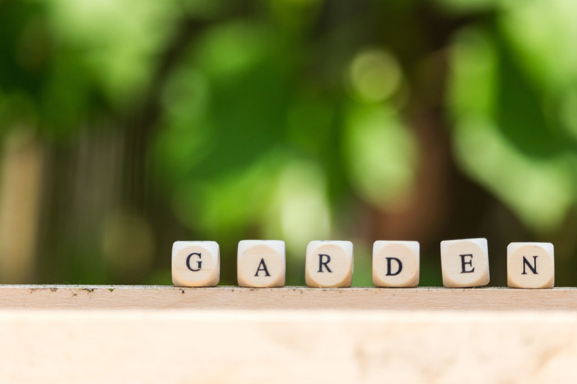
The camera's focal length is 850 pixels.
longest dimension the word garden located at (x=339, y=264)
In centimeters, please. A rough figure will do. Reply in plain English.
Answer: The span of the word garden located at (x=339, y=264) along its longest direction is 8 cm.
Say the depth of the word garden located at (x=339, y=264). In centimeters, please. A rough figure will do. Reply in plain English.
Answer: The word garden located at (x=339, y=264) sits 18 cm from the camera.
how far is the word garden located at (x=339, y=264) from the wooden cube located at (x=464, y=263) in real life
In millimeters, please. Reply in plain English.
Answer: In the real scene, the wooden cube located at (x=464, y=263) and the word garden located at (x=339, y=264) are separated by 26 mm, point to point.
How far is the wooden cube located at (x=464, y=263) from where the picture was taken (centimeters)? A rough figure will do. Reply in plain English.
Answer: Along the camera's viewing axis, the wooden cube located at (x=464, y=263) is 18 cm out.
